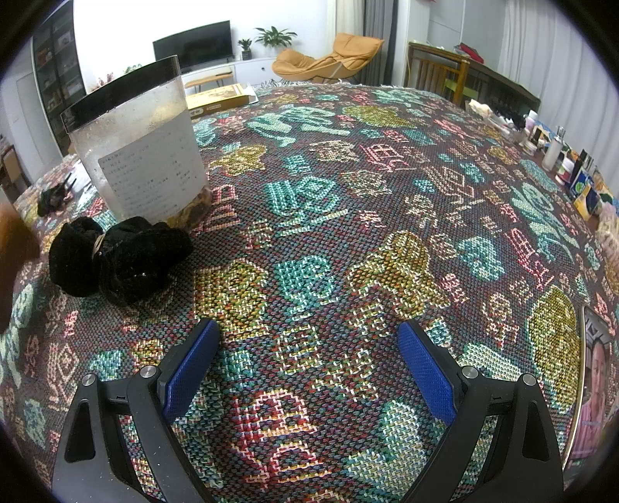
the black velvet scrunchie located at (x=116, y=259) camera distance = 10.2 cm.
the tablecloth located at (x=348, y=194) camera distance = 17.9 cm.
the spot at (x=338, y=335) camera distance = 11.2 cm.
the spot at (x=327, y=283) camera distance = 13.1 cm.
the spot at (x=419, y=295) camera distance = 12.2 cm.
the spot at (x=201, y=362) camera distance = 8.6 cm.
